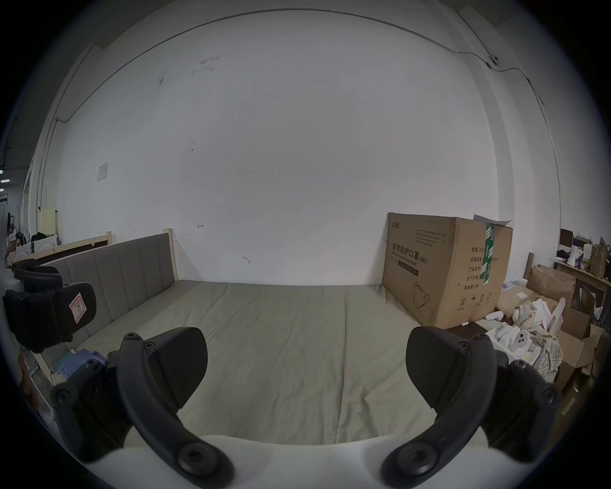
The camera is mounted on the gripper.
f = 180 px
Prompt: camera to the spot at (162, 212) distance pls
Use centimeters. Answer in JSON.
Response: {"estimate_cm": 105.9}

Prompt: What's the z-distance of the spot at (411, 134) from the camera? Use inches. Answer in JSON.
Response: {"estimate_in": 39.9}

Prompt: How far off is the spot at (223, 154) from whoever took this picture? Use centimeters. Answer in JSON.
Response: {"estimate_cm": 101.4}

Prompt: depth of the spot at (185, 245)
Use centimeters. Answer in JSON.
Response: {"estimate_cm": 111.0}

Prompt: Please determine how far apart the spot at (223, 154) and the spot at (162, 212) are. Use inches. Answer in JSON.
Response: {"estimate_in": 25.1}

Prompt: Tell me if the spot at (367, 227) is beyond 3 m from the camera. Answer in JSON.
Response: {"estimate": false}

